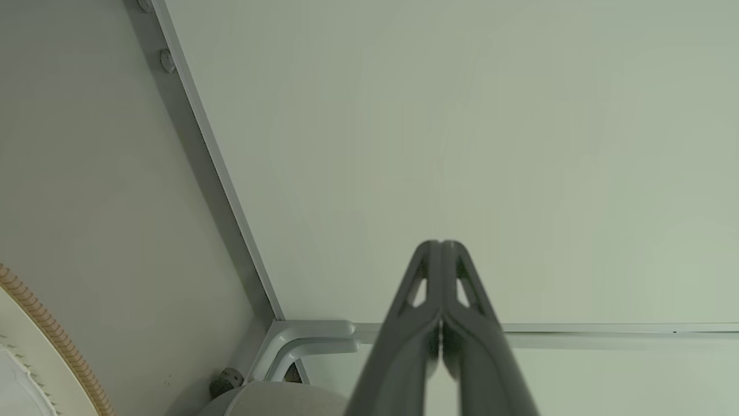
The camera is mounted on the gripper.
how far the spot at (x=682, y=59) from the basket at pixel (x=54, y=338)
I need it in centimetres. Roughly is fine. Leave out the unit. 78
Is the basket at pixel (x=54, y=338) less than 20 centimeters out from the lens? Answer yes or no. No
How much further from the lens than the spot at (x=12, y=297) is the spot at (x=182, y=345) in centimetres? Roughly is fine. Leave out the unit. 40
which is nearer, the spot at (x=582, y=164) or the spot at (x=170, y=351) spot at (x=582, y=164)
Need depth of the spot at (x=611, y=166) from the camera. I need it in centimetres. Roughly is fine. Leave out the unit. 62
